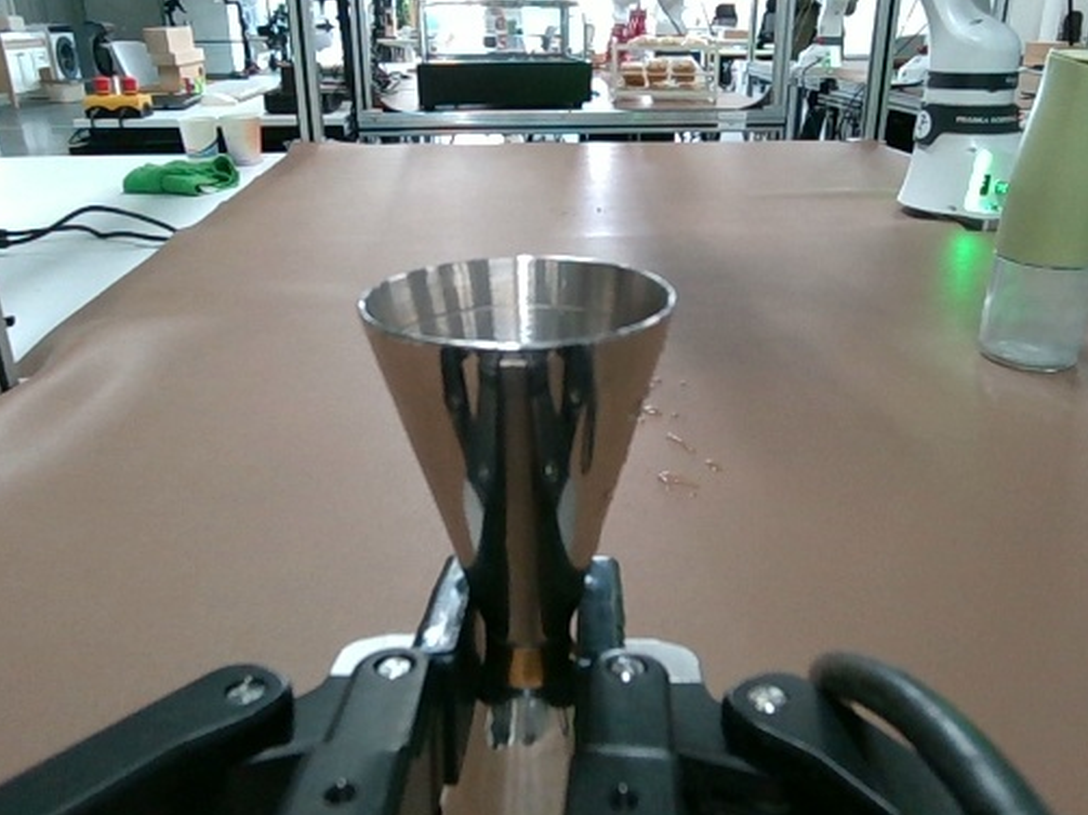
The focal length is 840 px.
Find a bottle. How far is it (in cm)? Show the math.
Pixel: (1039, 299)
Endpoints: (1026, 367), (1083, 50)
Apparent size = sqrt((1083 - 1026)^2 + (367 - 50)^2) = 322 px
Actual size ≈ 23.4 cm
Distance = focal length * actual size / apparent size = 840 * 23.4 / 322 = 61.0 cm
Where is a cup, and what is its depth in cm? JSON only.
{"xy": [241, 126], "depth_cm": 152.2}
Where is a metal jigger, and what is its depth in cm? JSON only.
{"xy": [515, 362], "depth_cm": 10.4}
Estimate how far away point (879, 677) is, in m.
0.112
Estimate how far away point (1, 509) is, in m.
0.456
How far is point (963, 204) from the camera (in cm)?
108.5
